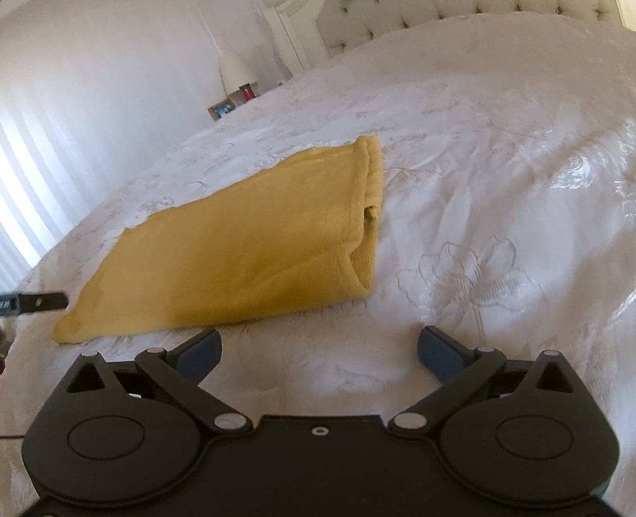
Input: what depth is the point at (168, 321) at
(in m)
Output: around 0.200 meters
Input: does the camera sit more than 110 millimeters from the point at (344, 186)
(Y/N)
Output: Y
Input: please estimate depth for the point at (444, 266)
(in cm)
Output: around 15.5 centimeters
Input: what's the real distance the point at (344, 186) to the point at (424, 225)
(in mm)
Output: around 75 millimeters
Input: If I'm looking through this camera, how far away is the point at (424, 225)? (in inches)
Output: around 7.2 inches
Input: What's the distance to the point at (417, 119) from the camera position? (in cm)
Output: around 31.7 centimeters
